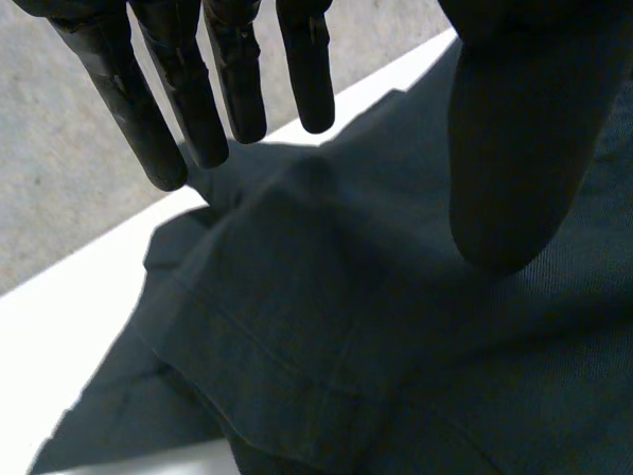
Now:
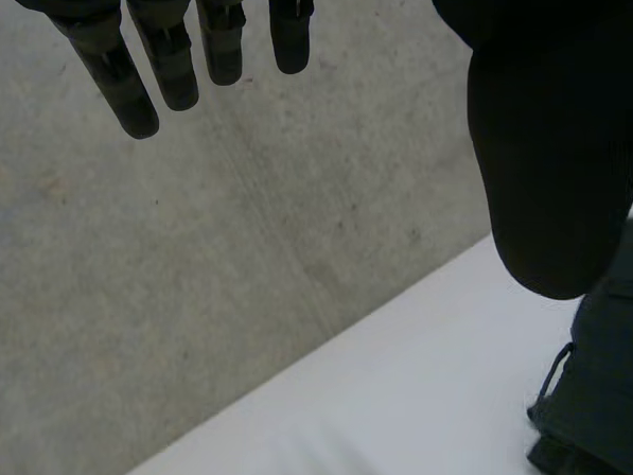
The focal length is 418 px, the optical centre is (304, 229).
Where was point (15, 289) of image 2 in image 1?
out of view
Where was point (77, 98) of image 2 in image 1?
out of view
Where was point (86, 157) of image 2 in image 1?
out of view
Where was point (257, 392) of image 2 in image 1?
[130, 222]
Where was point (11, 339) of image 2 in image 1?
out of view
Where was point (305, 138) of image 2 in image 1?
out of view
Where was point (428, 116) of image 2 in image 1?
out of view
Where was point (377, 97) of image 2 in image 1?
out of view
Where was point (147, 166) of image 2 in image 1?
out of view
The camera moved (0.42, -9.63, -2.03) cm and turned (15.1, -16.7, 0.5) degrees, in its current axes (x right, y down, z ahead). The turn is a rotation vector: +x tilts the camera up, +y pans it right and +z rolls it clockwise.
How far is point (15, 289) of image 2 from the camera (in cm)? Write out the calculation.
In image 1: out of view, so can't triangulate
Estimated depth ≈ 55.3 cm
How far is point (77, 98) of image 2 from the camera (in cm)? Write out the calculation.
In image 1: out of view, so can't triangulate
Estimated depth ≈ 58.3 cm
